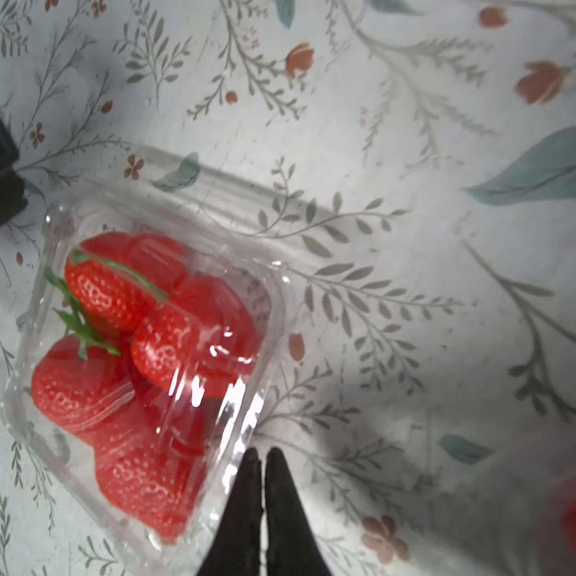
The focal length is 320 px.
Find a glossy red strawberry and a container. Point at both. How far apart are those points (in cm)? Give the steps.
Glossy red strawberry: at (80, 390), depth ≈ 11.4 cm
Container: at (150, 325), depth ≈ 10.9 cm
Difference in the image plane ≈ 3.5 cm
Depth difference = 11.4 - 10.9 = 0.5 cm
Distance = √(difference in the image plane² + depth difference²) = √(3.5² + 0.5²) = 3.5 cm
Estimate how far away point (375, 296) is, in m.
0.108
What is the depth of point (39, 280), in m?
0.182
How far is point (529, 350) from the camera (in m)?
0.091
